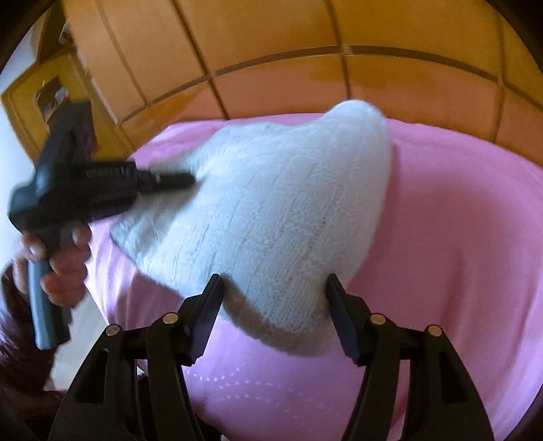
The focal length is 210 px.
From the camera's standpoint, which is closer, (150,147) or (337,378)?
(337,378)

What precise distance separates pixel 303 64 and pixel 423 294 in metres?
0.480

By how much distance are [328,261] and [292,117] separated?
42.0 cm

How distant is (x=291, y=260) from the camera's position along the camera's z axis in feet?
0.383

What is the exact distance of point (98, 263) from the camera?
0.261 metres

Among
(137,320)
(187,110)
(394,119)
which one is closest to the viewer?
(137,320)

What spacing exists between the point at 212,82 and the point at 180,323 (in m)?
0.632

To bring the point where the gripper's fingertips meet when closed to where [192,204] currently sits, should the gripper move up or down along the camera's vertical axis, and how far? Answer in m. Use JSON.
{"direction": "up", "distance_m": 0.056}

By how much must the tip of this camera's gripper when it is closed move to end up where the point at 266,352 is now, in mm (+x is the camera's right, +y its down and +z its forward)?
(-7, 63, 19)

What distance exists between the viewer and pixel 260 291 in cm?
11.3

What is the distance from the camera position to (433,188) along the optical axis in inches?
7.94

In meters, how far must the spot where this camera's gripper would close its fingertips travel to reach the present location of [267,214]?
0.045

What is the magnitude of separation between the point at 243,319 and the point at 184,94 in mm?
714

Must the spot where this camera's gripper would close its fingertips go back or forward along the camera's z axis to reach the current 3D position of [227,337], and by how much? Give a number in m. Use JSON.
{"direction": "forward", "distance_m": 0.035}

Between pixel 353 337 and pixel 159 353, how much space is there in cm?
7.1

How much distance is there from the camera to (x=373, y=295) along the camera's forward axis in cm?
15.3

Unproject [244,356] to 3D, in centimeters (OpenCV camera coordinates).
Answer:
(-2.4, 10.5, 15.0)

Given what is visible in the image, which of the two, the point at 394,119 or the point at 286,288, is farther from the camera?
the point at 394,119

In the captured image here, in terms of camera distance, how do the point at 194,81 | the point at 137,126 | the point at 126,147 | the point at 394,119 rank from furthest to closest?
the point at 126,147 → the point at 137,126 → the point at 194,81 → the point at 394,119

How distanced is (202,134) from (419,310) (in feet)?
1.971

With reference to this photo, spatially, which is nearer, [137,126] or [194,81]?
[194,81]

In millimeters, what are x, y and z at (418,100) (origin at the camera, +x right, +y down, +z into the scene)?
(309, -271, 307)

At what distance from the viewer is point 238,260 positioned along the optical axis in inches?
4.82

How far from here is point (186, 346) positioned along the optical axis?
64mm

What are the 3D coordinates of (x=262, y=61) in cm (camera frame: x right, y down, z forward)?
(-2.7, -39.8, 39.1)

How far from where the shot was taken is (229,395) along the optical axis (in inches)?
5.01

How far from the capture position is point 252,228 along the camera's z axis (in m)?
0.129
